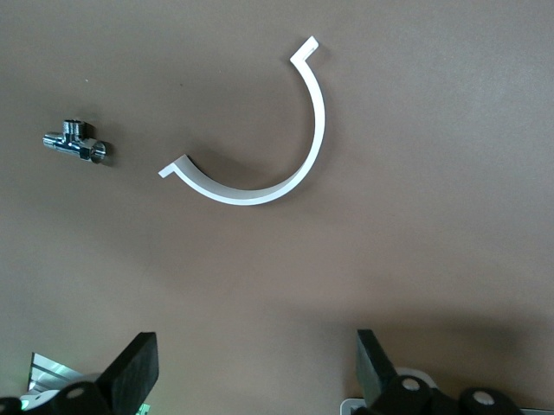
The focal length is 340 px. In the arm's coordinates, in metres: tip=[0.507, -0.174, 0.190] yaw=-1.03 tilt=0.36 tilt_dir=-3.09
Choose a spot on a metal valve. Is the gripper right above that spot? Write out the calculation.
Metal valve: pixel (76, 143)
Spot straight below the gripper: (302, 197)
Error right in the image ~ -0.232 m
Error up in the image ~ 0.057 m
Image right, in the arm's axes = (cos(yaw), sin(yaw)) = (cos(-1.03), sin(-1.03)) = (0.515, -0.857)
Image up, in the arm's axes = (-sin(yaw), cos(yaw)) = (0.857, 0.515)
Move = error right * image right + error up * image up = -0.232 * (0.515, -0.857) + 0.057 * (0.857, 0.515) = (-0.071, 0.228) m
Target = tip + move = (0.507, -0.174) + (-0.071, 0.228) = (0.436, 0.054) m
Length of the move = sqrt((-0.071)**2 + 0.228**2) = 0.239 m
Lined up (within 0.02 m)? 0.239 >= 0.02, so no
